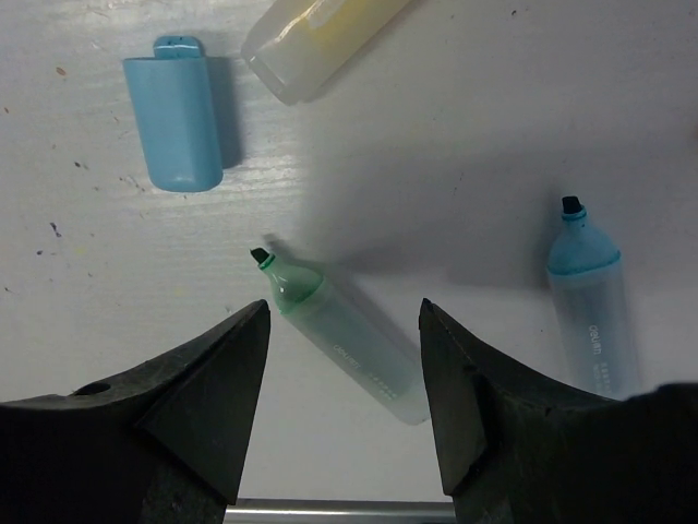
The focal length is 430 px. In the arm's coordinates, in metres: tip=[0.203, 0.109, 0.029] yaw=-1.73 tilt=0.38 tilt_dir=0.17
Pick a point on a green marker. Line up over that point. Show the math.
Green marker: pixel (309, 300)
Spot straight below the gripper: (351, 281)
Error right in the picture ≈ -0.014 m
Error up in the picture ≈ -0.002 m
Picture right, in the arm's axes = (cos(yaw), sin(yaw)) = (cos(-1.73), sin(-1.73)) = (-0.159, -0.987)
Picture up, in the arm's axes = (-sin(yaw), cos(yaw)) = (0.987, -0.159)
Move = error right * picture right + error up * picture up = -0.014 * (-0.159, -0.987) + (-0.002) * (0.987, -0.159) = (0.000, 0.014) m
Goal = tip + move = (0.203, 0.109) + (0.000, 0.014) = (0.203, 0.123) m
Distance to move = sqrt(0.000^2 + 0.014^2) = 0.014 m
Lined up to begin with (within 0.02 m)? 0.014 < 0.02, so yes
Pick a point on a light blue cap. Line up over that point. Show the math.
Light blue cap: pixel (168, 82)
Spot straight below the gripper: (351, 281)
Error right in the picture ≈ -0.049 m
Error up in the picture ≈ 0.074 m
Picture right, in the arm's axes = (cos(yaw), sin(yaw)) = (cos(-1.73), sin(-1.73)) = (-0.159, -0.987)
Picture up, in the arm's axes = (-sin(yaw), cos(yaw)) = (0.987, -0.159)
Move = error right * picture right + error up * picture up = -0.049 * (-0.159, -0.987) + 0.074 * (0.987, -0.159) = (0.081, 0.037) m
Goal = tip + move = (0.203, 0.109) + (0.081, 0.037) = (0.284, 0.146) m
Distance to move = sqrt(0.081^2 + 0.037^2) = 0.089 m
Lined up to begin with (within 0.02 m)? 0.089 >= 0.02, so no
